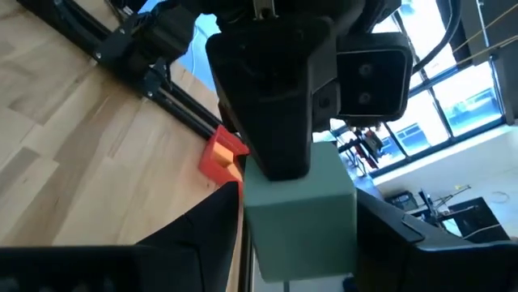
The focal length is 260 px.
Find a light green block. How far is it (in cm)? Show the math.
Location: (299, 210)
Opposite edges: (246, 219), (355, 205)
Apparent span = √((355 − 246)² + (219 − 205)²) = 110 px
Real span ≈ 3.3 cm
Depth = focal length × real span ÷ apparent span = 260 × 3.3 ÷ 110 = 7.8 cm
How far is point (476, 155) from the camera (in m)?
3.691
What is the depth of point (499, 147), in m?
3.585
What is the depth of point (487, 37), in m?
3.050
